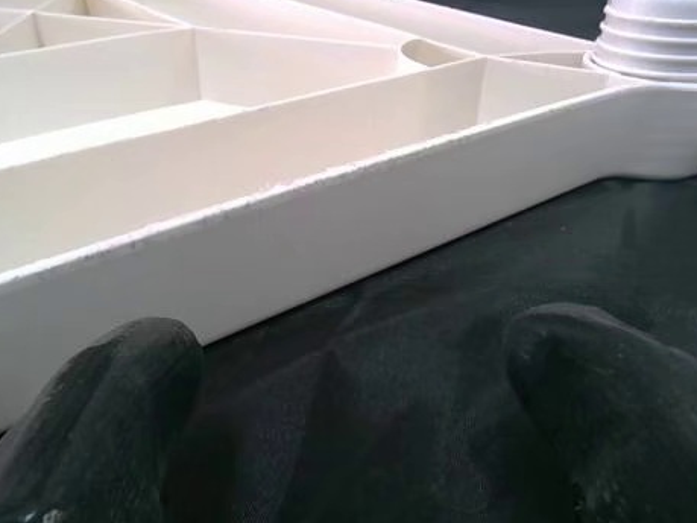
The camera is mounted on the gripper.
Comparing pixel column 425, row 95 with pixel column 491, row 278, the object at greater depth is pixel column 425, row 95.
distance from pixel column 268, row 271 to pixel column 509, row 201 is roughly 0.09 m
From the viewpoint, pixel column 268, row 271 is farther than pixel column 573, row 377 by approximately 0.06 m.
